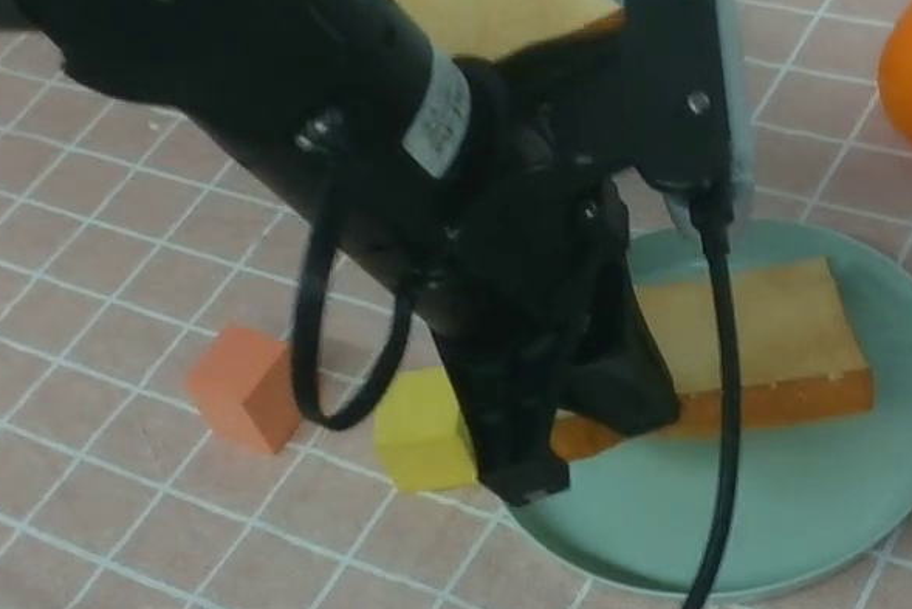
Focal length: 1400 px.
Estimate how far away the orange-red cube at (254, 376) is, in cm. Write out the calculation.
Physical span ≈ 4.8 cm
Opposite edges: (224, 438), (274, 338)
Apparent span = √((274 − 224)² + (438 − 338)²) = 112 px
Distance = focal length × physical span / apparent span = 1400 × 4.8 / 112 = 60.0 cm
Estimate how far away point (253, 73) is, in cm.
31.7
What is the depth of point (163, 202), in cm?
70.9
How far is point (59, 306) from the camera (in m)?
0.681
